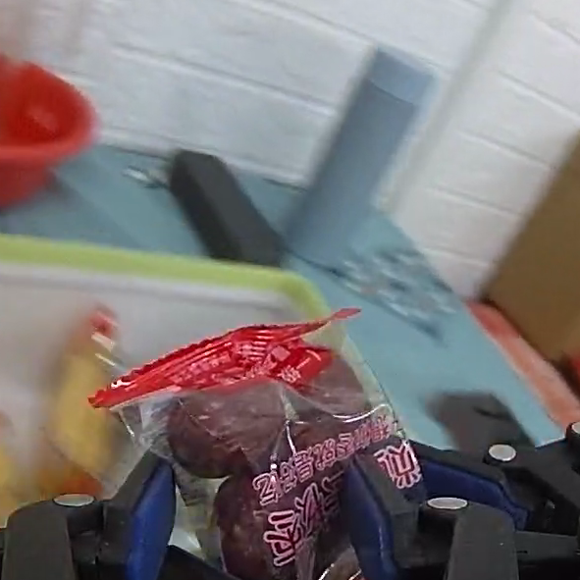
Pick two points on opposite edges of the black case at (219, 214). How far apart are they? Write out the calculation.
Actual size ≈ 5.4 cm
Edges: (194, 234), (247, 194)
Size in pixels = √((247 − 194)² + (234 − 194)²) = 66 px
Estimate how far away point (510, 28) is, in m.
0.690
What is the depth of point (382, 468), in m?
0.129
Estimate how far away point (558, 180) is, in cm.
84.1
